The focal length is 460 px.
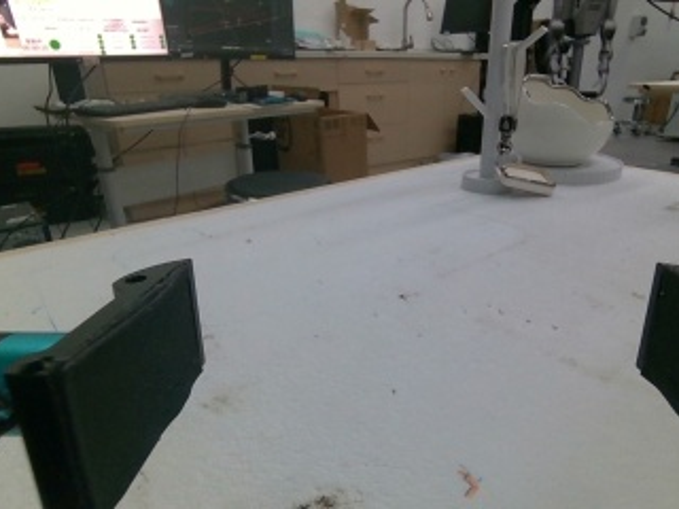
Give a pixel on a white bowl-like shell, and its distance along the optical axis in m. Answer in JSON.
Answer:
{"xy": [563, 119], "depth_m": 0.510}

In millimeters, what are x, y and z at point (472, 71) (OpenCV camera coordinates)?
(961, -1328, 3258)

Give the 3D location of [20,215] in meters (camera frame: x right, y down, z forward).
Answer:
(-0.990, -0.123, 1.502)

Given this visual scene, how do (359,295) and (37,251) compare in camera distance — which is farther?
(37,251)

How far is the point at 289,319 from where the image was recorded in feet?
0.869

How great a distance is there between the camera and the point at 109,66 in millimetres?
2125

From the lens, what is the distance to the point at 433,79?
307.9 cm

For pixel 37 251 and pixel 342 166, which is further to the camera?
pixel 342 166

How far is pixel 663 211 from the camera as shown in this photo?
42.7 centimetres

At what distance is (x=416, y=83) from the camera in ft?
9.855

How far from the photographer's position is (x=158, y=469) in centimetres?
16.9

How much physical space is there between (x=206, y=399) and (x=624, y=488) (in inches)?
6.47

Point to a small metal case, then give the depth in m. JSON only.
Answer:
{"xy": [523, 179], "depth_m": 0.487}

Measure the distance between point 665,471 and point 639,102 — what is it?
4.490m

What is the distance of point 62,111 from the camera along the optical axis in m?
1.453

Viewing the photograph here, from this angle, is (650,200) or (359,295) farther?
(650,200)

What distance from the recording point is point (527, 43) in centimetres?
45.1

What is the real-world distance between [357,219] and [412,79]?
2829mm

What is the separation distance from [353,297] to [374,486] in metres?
0.139
